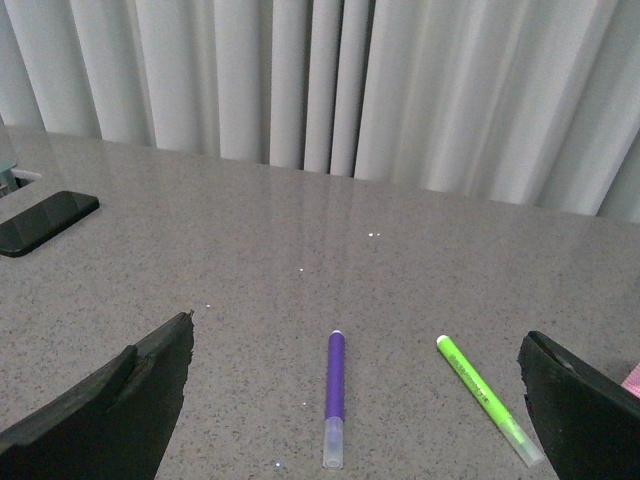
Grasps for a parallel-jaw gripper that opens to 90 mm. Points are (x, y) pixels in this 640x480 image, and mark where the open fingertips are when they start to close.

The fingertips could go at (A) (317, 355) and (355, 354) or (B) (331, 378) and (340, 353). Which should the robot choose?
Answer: A

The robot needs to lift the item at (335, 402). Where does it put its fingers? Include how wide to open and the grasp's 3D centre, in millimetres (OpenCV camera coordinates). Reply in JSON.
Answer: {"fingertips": [[316, 372], [355, 375]], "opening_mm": 36, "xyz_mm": [14, 117, 363]}

